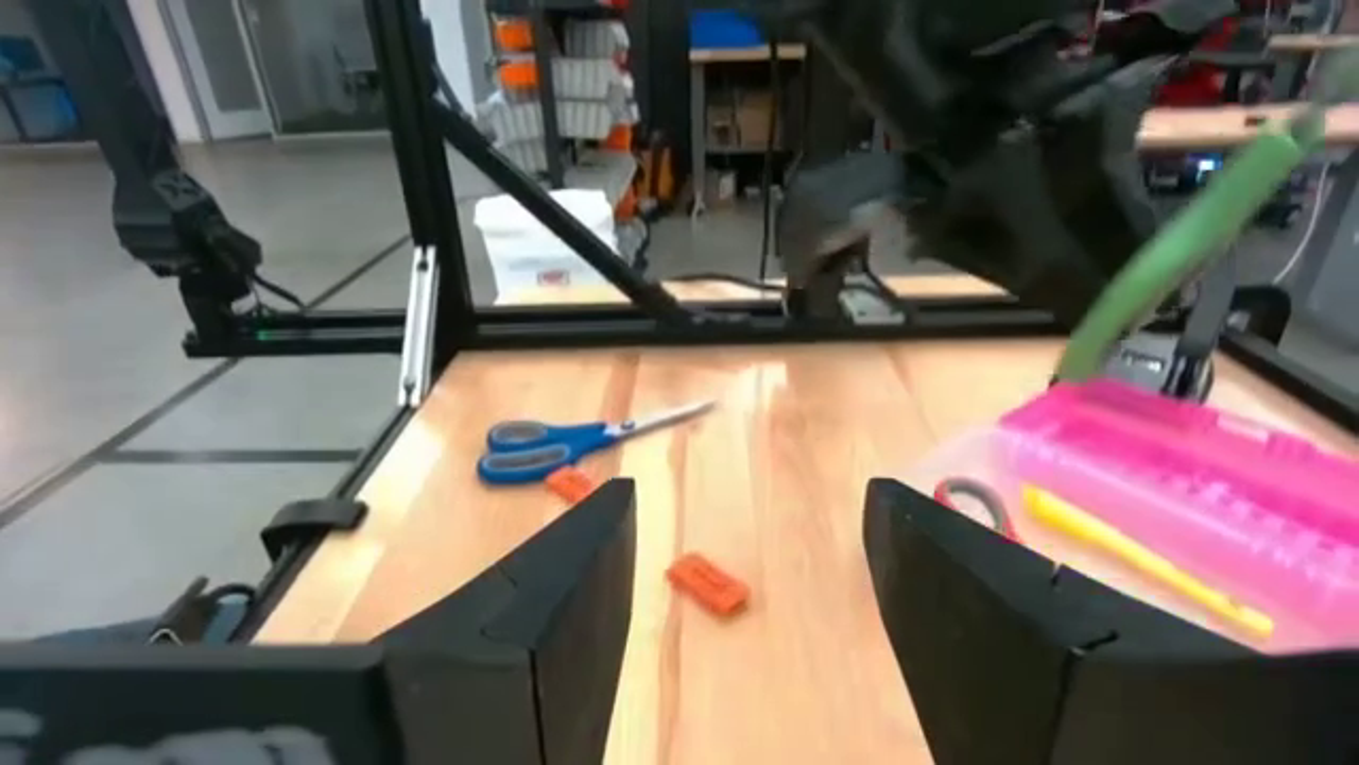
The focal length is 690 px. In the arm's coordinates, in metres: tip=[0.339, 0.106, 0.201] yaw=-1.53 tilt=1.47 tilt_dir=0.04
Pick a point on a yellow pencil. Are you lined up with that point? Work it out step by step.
Yellow pencil: pixel (1149, 557)
Where the gripper would land if it went straight down: below the picture
Gap right in the picture ≈ 0.234 m
Gap up in the picture ≈ 0.202 m
Picture right, in the arm's axes = (cos(yaw), sin(yaw)) = (cos(-1.53), sin(-1.53)) = (0.041, -0.999)
Picture up, in the arm's axes = (-sin(yaw), cos(yaw)) = (0.999, 0.041)
Move = gap right × picture right + gap up × picture up = 0.234 × (0.041, -0.999) + 0.202 × (0.999, 0.041) = (0.211, -0.225) m
New position = tip + move = (0.339, 0.106) + (0.211, -0.225) = (0.550, -0.119) m
Length of the move = √(0.211² + (-0.225)²) = 0.308 m
Lined up (within 0.02 m)? 0.308 ≥ 0.02, so no
